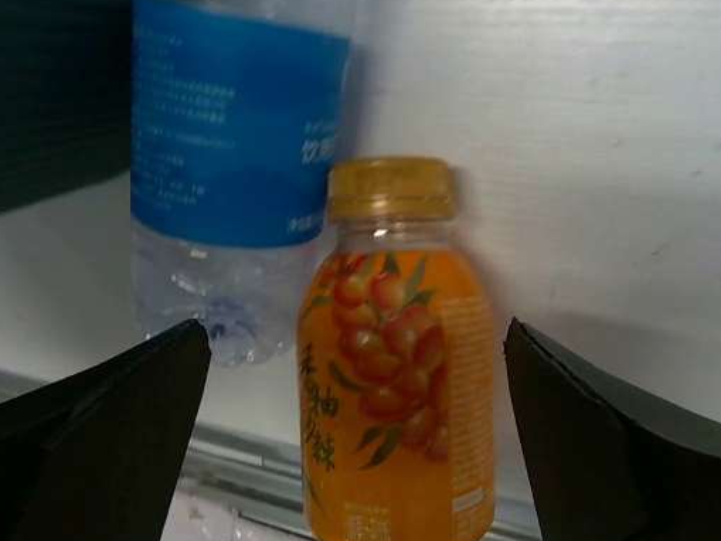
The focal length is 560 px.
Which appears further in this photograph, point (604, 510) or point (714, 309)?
point (714, 309)

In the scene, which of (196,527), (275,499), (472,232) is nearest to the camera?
(472,232)

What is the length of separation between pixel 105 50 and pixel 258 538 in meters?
0.23

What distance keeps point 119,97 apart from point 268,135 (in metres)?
0.07

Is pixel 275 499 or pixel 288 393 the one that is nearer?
pixel 288 393

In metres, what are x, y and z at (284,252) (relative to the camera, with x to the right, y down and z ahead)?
(-0.024, -0.005, 0.173)

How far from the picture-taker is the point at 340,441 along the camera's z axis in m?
0.17

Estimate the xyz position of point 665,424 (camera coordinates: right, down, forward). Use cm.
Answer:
(4.4, 2.2, 7.8)

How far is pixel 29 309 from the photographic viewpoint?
294 mm

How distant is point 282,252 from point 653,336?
12.6cm

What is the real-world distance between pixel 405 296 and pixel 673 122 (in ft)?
0.32

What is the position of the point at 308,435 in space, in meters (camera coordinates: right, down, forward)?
(-0.017, 0.053, 0.178)

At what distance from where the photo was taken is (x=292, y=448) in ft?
0.84

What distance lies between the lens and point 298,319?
18.2cm

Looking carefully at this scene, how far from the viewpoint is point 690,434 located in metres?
0.07

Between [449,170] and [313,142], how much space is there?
53mm

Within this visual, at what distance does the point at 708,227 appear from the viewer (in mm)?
166

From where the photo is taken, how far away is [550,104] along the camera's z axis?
6.80 inches

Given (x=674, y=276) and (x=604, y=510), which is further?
(x=674, y=276)

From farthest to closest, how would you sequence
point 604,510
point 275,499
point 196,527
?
point 196,527
point 275,499
point 604,510

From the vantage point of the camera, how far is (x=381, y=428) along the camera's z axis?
16.1cm

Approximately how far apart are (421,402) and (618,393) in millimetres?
74

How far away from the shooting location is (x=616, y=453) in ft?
0.26
